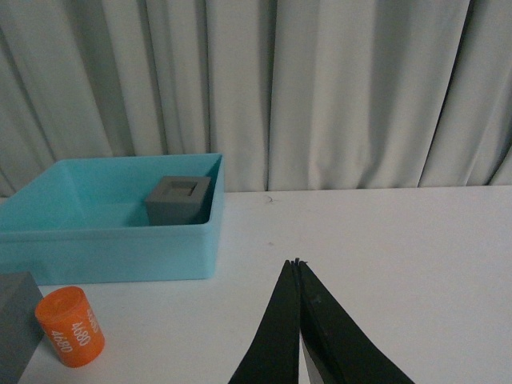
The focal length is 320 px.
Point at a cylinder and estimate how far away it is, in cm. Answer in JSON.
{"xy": [70, 327], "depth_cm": 32.7}
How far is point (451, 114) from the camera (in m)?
0.595
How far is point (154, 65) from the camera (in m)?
0.554
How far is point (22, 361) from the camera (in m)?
0.356
